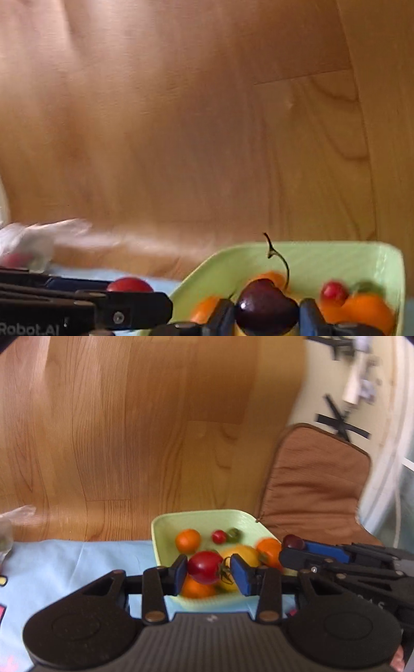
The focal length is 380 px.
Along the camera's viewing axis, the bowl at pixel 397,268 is 10.4 in out.
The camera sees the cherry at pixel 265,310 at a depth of 5.2 in.
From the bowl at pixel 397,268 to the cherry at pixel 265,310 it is 7.3 in.
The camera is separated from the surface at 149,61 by 15.7 in.
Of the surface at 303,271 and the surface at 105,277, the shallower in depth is the surface at 303,271.
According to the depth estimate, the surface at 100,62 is 17.5 in from the camera.
